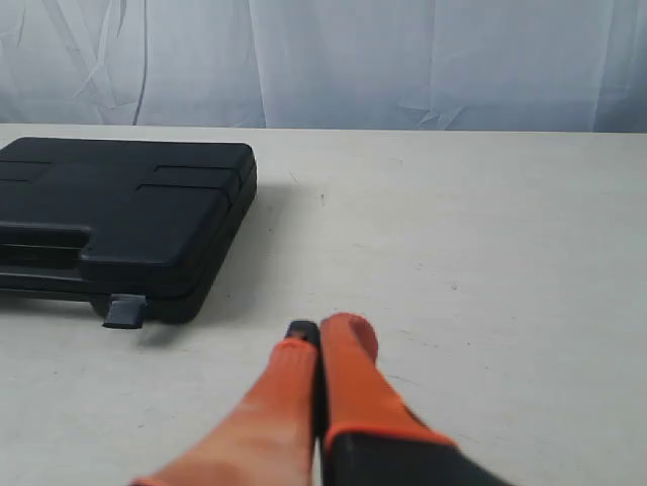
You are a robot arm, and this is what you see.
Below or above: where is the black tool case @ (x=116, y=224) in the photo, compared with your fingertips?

In the photo, the black tool case @ (x=116, y=224) is above the fingertips.

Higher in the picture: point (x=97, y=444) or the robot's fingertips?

In the picture, the robot's fingertips appear higher than point (x=97, y=444).

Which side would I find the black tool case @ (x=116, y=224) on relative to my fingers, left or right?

I'd say left.

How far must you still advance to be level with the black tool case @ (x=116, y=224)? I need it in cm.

27.9 centimeters along the approach axis.

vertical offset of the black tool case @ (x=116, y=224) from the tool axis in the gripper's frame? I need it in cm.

Go 7.1 centimeters down.

